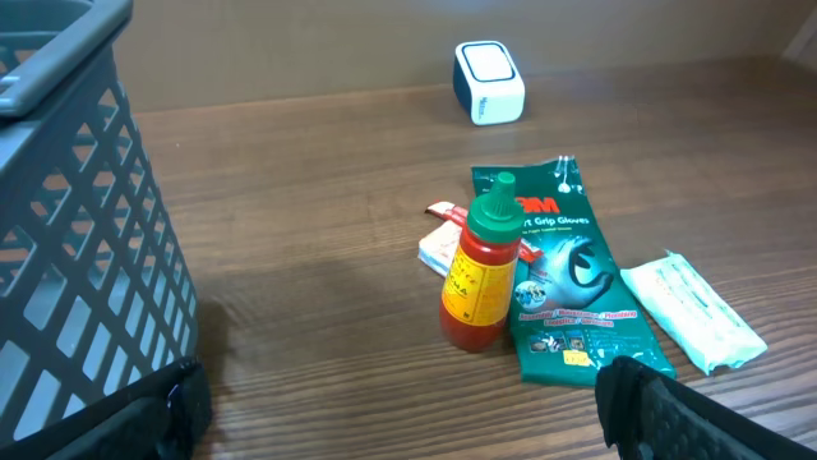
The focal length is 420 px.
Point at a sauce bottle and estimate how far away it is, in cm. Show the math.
Location: (478, 288)
Endpoints: (454, 254), (515, 268)
Span in pixels = √((515 − 454)² + (268 − 254)²) = 63 px
True span ≈ 4.7 cm
Depth = focal length × true span ÷ span in pixels = 420 × 4.7 ÷ 63 = 31.3 cm
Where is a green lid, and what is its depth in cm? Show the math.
Location: (494, 212)
Endpoints: (495, 180), (495, 242)
Span in pixels = 242 − 180 = 62 px
True span ≈ 4.2 cm
Depth = focal length × true span ÷ span in pixels = 420 × 4.2 ÷ 62 = 28.5 cm
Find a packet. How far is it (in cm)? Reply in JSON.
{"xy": [716, 337], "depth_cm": 36.7}
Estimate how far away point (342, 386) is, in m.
0.358
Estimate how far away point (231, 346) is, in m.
0.381
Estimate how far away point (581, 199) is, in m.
0.513
